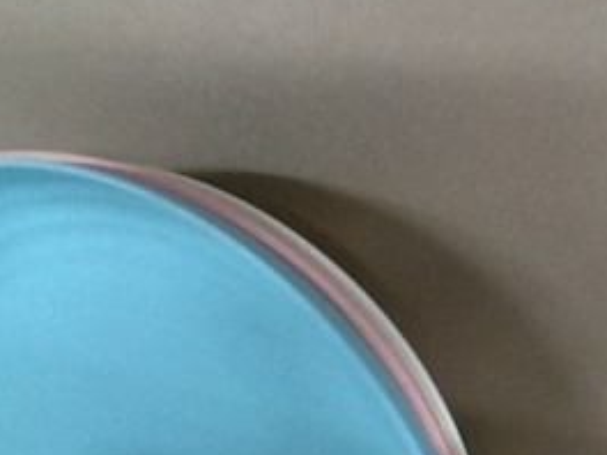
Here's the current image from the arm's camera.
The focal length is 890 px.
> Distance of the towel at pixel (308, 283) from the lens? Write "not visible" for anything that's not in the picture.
not visible
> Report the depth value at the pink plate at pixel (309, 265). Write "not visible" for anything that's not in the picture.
About 7.6 inches.
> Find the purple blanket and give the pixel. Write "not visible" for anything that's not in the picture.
not visible
